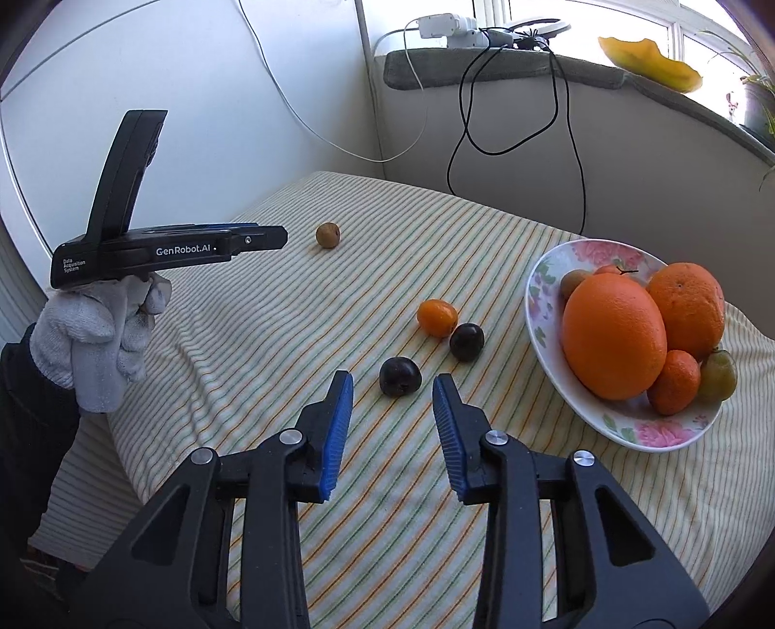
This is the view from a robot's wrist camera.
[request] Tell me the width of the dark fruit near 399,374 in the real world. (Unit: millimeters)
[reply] 24 millimeters
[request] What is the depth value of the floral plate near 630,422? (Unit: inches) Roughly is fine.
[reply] 4 inches
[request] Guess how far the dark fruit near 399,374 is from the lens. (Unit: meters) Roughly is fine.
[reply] 0.17 meters
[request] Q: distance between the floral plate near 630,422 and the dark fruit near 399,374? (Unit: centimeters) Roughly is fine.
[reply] 14 centimeters
